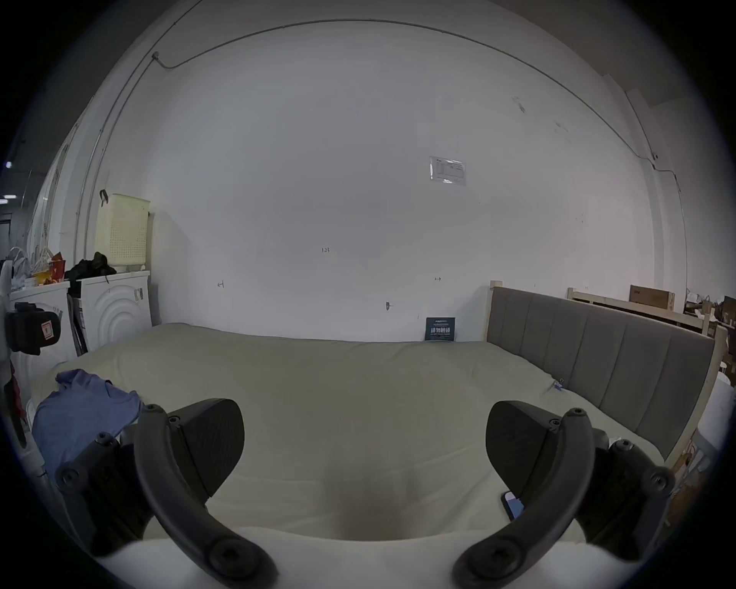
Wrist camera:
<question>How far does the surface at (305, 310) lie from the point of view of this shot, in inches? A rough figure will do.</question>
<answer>Looks like 44 inches.</answer>
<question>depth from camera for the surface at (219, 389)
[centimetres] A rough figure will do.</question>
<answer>About 52 centimetres from the camera.</answer>
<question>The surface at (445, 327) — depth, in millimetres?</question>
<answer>1181 millimetres.</answer>
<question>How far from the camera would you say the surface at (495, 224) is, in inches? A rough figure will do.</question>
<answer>That's 44 inches.</answer>
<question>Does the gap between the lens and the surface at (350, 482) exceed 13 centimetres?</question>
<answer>yes</answer>
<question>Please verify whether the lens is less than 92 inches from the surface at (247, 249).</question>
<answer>yes</answer>
